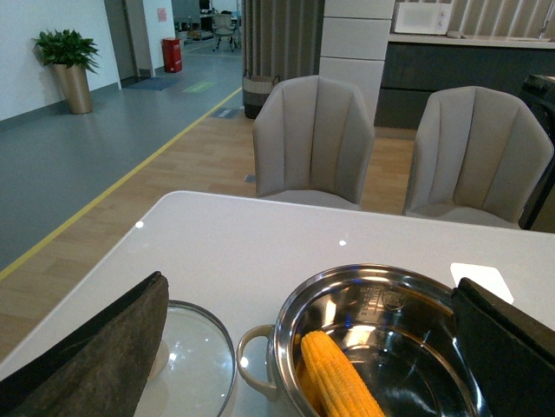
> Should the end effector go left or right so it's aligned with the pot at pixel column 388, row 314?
Right.
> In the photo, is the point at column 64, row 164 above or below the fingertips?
Above.
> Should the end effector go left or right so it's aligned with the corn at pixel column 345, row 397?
Right.
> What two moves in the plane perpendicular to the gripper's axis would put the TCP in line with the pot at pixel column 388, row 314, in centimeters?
Right 13.0cm / down 25.4cm.
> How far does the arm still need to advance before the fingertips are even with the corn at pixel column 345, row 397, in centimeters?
About 10.2cm.
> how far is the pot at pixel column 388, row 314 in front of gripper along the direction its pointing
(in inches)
About 9.1in.
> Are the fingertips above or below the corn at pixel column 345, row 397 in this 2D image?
Above.
